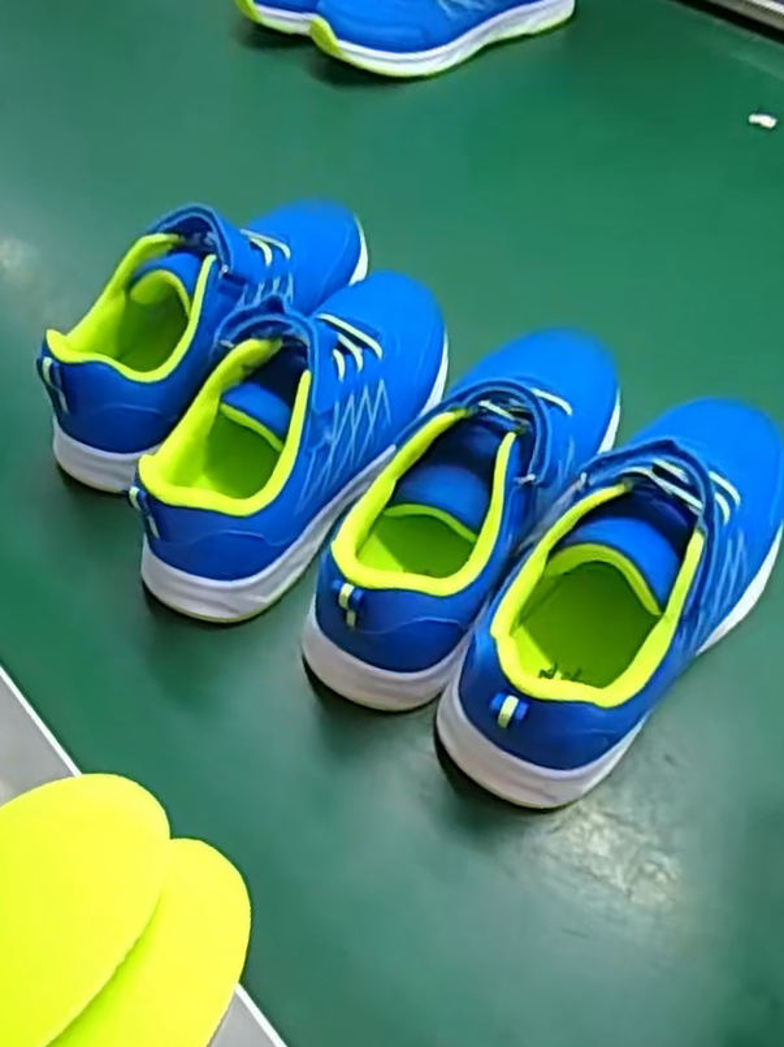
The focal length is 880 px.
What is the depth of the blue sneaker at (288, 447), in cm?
45.6
